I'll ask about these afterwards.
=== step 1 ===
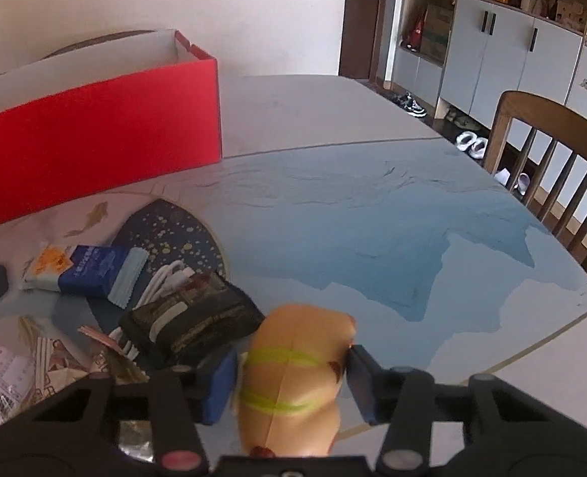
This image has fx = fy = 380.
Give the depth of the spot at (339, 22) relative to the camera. Somewhere near 118.8 cm.
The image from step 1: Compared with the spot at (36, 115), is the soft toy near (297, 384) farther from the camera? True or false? False
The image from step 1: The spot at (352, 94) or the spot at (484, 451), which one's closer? That's the spot at (484, 451).
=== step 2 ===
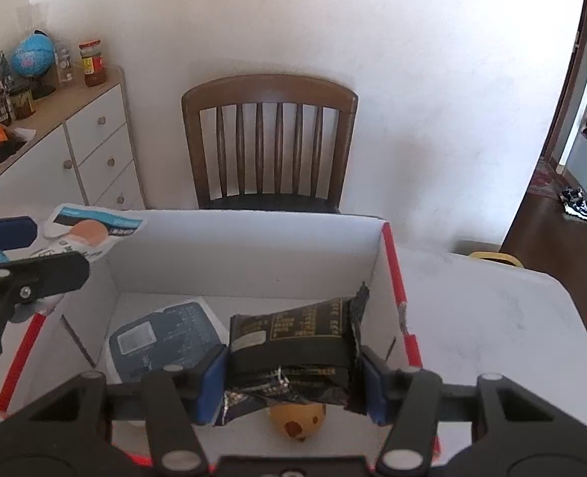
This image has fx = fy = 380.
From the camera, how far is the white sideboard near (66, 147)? It's roughly 78.1 cm from the lens.
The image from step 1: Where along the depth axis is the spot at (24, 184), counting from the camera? Close to 27.7 cm.
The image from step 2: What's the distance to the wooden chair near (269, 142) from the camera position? That's 104.7 cm.
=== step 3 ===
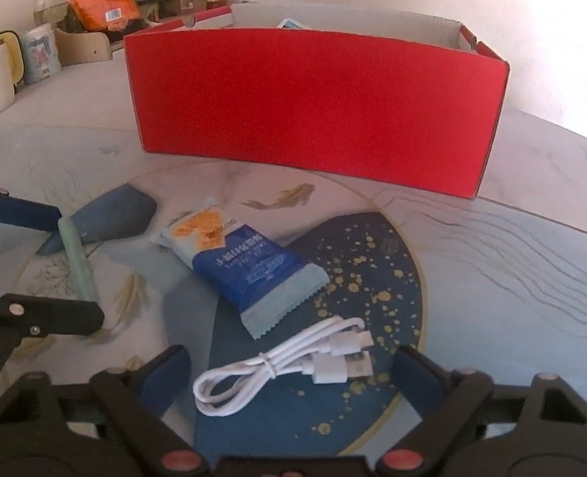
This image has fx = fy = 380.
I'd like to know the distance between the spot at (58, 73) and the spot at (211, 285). My estimate is 80.1 cm.
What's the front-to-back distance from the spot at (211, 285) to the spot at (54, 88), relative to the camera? Around 37.3 cm, I think.
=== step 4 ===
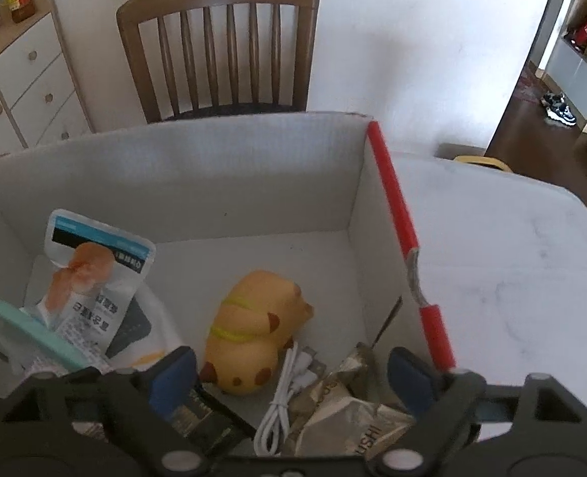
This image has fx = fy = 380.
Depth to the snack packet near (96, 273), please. About 20.1 cm from the camera.
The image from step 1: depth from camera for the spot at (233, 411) Somewhere near 17.6 cm.
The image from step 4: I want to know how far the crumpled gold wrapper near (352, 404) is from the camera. Roughly 16.8 cm from the viewpoint.
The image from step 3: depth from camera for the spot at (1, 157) Looks like 34.6 cm.
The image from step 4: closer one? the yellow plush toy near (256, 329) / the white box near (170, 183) The yellow plush toy is closer.
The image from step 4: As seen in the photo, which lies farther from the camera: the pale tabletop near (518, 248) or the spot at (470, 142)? The spot at (470, 142) is farther.
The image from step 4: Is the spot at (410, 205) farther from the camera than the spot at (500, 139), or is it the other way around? The spot at (500, 139) is the farther one.
